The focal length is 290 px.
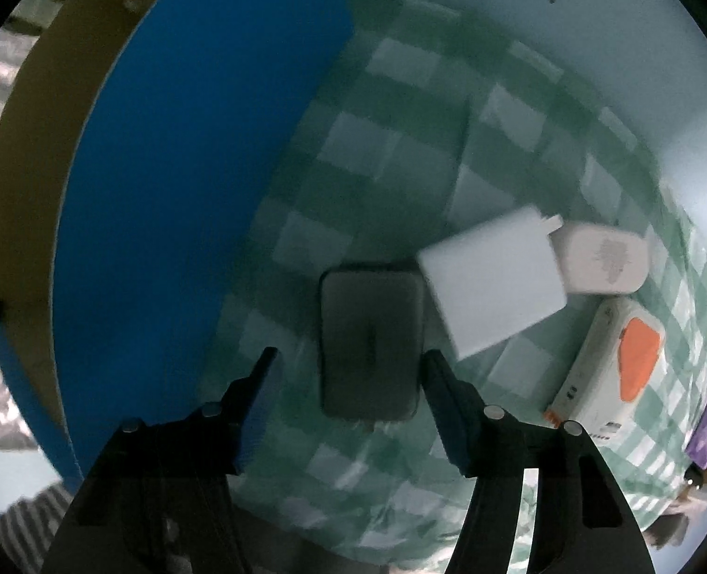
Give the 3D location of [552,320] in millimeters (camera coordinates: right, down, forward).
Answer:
(111, 19, 133)

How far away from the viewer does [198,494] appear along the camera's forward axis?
44 mm

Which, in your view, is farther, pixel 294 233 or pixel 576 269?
pixel 294 233

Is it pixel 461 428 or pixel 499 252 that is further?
pixel 499 252

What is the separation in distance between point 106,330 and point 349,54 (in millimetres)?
179

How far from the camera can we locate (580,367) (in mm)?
123

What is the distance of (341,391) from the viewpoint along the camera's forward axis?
4.53 inches

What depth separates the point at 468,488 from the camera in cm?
15.4

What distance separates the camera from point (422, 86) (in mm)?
125

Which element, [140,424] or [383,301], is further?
[383,301]

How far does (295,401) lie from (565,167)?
209mm

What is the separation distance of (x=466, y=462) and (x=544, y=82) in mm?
194

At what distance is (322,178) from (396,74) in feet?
0.243

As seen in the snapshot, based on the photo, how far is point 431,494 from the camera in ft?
0.519

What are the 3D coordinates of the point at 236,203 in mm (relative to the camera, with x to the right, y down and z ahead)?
(-54, -39, 122)

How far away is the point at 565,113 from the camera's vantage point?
0.370 ft

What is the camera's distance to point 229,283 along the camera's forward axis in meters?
0.156
